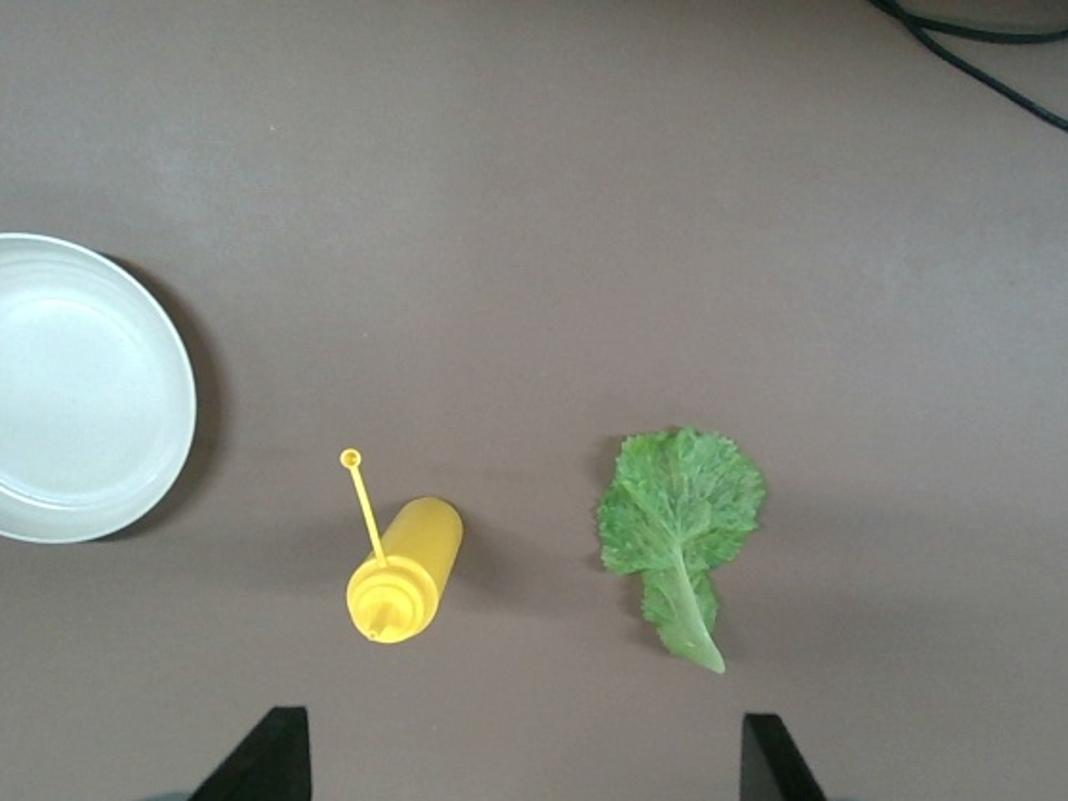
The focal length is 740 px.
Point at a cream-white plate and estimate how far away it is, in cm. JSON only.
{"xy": [77, 363], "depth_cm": 48.6}
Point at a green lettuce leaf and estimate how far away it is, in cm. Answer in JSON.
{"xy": [679, 506], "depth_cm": 51.1}
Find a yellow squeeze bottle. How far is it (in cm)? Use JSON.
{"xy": [395, 590], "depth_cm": 37.3}
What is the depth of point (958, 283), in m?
0.512
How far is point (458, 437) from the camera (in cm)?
51.4
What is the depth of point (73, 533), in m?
0.495
